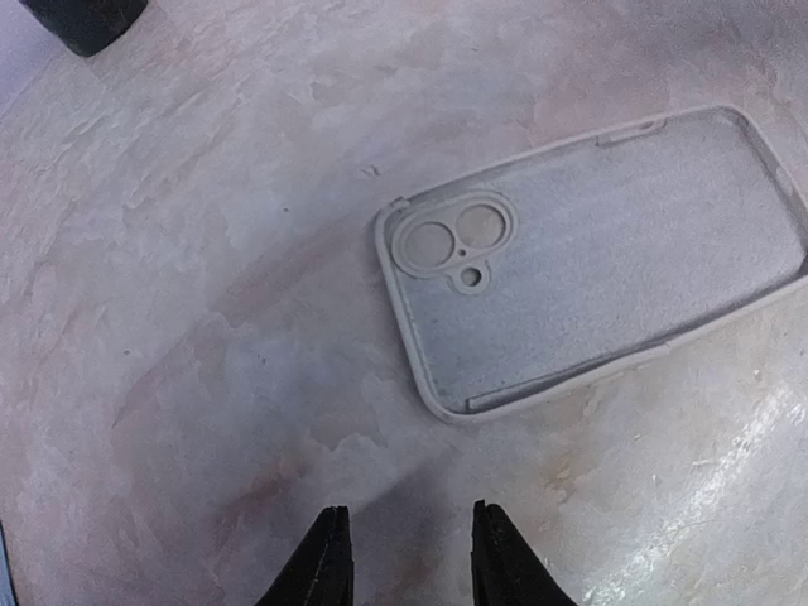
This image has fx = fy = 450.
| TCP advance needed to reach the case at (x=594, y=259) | 6.2 cm. |
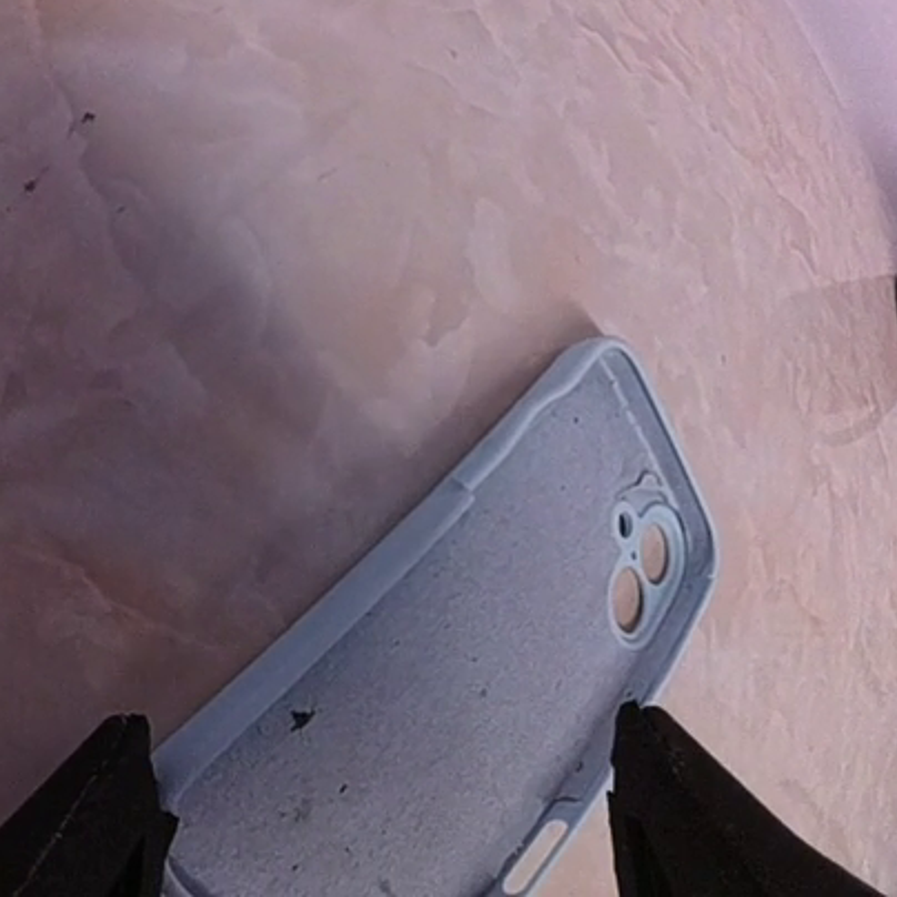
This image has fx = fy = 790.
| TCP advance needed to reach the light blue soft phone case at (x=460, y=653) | 4.1 cm. |
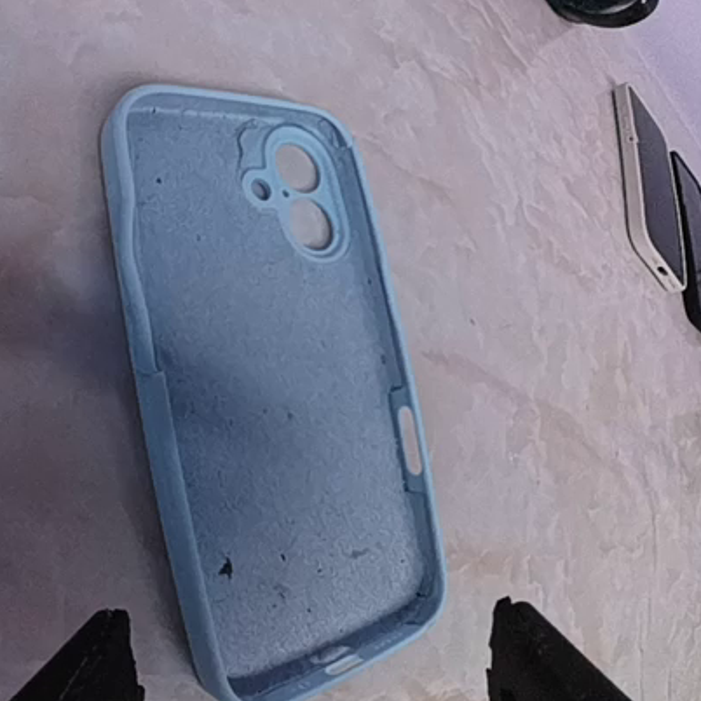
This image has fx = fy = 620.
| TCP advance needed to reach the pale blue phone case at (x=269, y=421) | 6.4 cm. |
